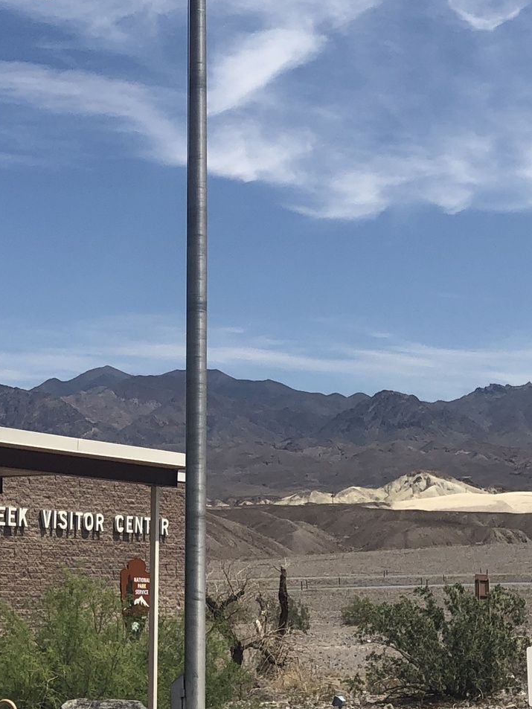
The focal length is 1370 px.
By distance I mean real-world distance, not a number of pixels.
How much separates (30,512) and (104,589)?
3.97 meters

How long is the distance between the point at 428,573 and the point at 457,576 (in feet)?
10.8

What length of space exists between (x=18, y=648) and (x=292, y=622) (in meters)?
20.8

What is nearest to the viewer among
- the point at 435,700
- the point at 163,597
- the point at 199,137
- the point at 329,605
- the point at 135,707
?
the point at 199,137

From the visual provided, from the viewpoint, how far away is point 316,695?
944 inches

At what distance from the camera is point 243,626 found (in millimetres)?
35536

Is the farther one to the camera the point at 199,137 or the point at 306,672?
the point at 306,672

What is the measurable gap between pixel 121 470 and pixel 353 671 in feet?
53.2

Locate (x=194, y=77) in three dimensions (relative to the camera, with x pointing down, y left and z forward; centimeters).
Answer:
(-228, 59, 1116)

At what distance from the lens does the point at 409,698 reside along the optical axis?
921 inches

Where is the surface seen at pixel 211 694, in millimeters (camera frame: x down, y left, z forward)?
(4607, 738, 18988)

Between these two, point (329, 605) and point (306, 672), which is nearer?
point (306, 672)

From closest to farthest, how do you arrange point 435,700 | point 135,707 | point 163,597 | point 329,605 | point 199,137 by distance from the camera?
1. point 199,137
2. point 135,707
3. point 435,700
4. point 163,597
5. point 329,605

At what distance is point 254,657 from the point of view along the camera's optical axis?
26.5m

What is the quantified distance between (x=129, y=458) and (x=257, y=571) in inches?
2603

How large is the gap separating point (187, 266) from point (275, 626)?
19046 mm

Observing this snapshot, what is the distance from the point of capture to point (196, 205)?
1103 cm

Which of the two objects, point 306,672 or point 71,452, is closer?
point 71,452

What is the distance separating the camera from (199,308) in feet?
35.6

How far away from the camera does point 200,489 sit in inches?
409

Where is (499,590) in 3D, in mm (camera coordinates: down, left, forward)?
(4127, -4100, 24399)

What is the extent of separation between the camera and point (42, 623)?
2177 cm

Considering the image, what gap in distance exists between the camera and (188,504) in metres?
10.6
